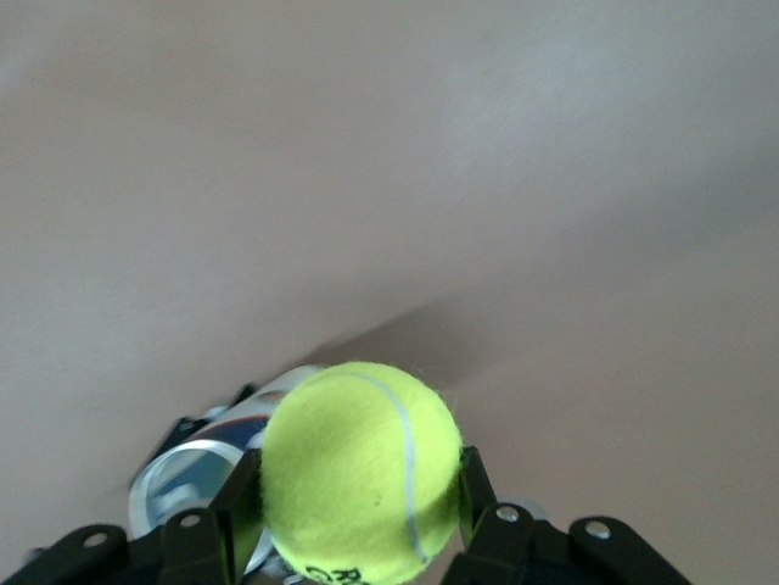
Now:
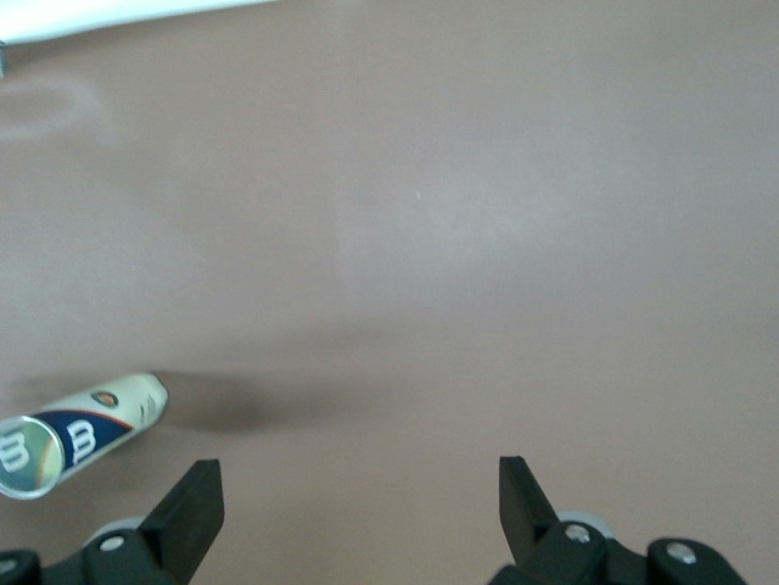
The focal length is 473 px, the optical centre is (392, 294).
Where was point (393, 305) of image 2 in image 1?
[616, 153]
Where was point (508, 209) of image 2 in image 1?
out of view
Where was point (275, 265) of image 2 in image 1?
[424, 151]
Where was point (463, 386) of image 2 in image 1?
[749, 240]
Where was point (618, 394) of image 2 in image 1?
out of view
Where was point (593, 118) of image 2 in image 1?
out of view
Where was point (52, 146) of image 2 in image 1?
[44, 88]
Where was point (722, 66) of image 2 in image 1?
out of view
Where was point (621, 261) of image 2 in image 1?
out of view
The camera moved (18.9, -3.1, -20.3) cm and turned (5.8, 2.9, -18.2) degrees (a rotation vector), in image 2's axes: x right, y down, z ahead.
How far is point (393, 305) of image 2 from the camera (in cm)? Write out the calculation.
Same point in image 1: (616, 153)
Lens distortion: small
Corrected for the turn = (616, 153) rotated by (-5.8, -2.9, 18.2) degrees = (608, 275)
Shift in x = 608 - 393 = 215 px
Pixels from centre = 608 - 392 = 216 px
Depth = (focal length * move right - pixels from centre * move ahead) / shift = (473 * 18.9 - 216 * (-20.3)) / 215 = (8939.7 - (-4384.8)) / 215 = 13324.5 / 215 = 62.0 cm
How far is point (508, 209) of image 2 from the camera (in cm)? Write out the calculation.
Same point in image 1: out of view, so can't triangulate
Depth by eye ≈ 60.6 cm
